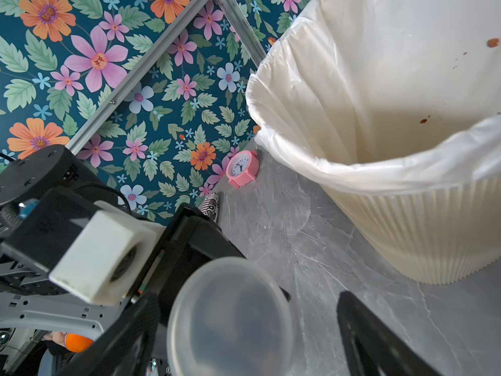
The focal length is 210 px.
In the gripper's forward direction, the gap from the tips to the cream ribbed bin near <441, 232> measures 71 mm.
Lining my fingers up with the cream ribbed bin near <441, 232> takes a sideways move of 156 mm right.
